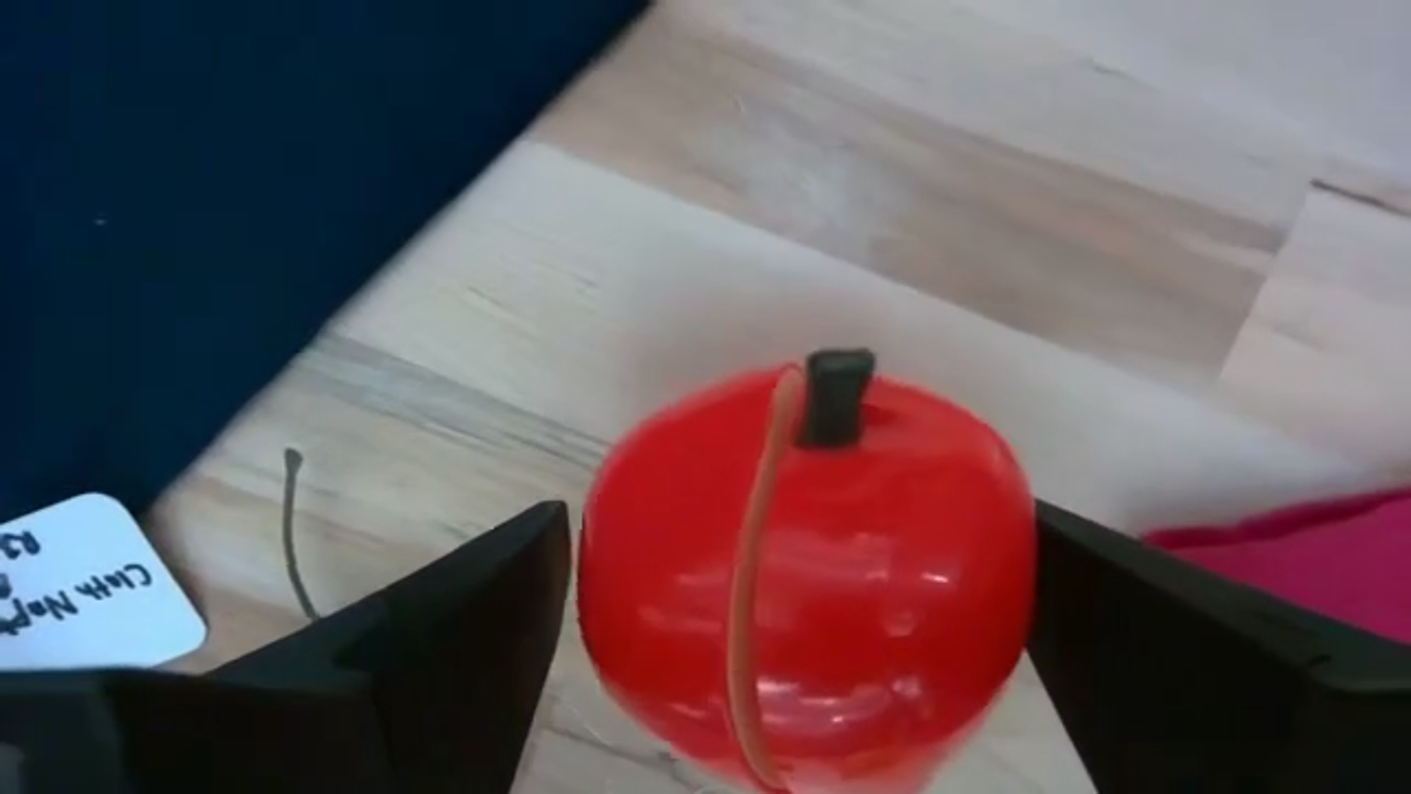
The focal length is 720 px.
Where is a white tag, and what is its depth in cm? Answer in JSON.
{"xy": [78, 583], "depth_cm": 12.9}
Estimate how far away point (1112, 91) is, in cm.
11.3
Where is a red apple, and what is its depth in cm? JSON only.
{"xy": [805, 576], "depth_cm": 7.7}
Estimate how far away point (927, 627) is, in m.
0.077
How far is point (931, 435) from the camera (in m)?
0.086
